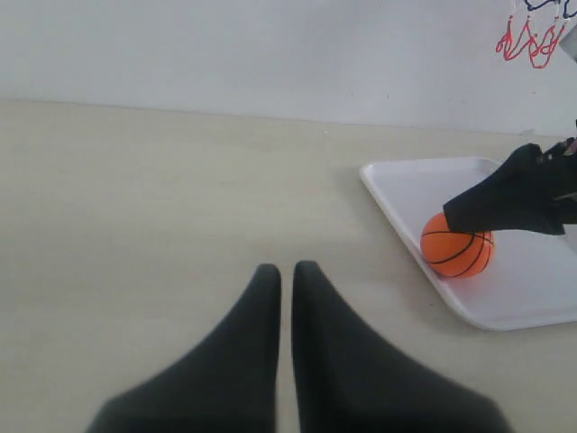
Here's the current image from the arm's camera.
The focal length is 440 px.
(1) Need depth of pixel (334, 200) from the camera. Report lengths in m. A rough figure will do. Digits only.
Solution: 0.51
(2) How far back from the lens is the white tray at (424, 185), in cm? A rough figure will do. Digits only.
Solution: 55
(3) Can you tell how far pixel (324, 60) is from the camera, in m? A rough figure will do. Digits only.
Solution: 0.64
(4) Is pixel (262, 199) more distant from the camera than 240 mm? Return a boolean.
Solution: true
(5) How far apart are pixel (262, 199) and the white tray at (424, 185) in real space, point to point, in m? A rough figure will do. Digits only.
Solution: 0.20
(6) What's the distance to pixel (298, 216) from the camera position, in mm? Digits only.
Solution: 479
